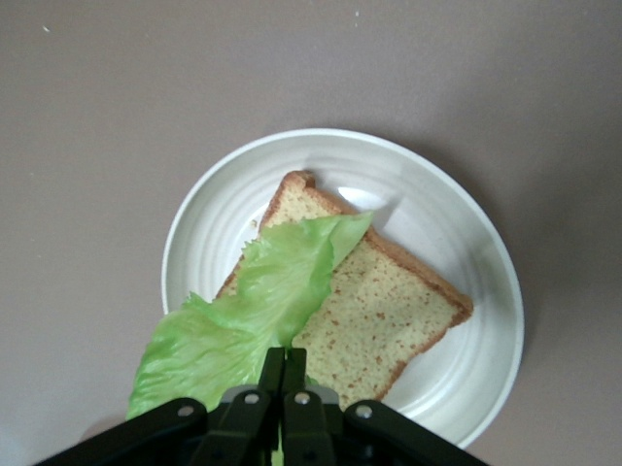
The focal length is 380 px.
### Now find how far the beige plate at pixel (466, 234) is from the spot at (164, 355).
roughly 6.0 in

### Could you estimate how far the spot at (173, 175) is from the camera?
roughly 9.8 in

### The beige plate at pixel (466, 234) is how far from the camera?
roughly 7.2 in

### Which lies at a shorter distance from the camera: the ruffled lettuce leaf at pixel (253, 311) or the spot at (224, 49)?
the ruffled lettuce leaf at pixel (253, 311)

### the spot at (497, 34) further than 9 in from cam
nope

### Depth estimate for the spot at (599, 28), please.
roughly 6.4 in

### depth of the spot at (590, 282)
roughly 7.3 in

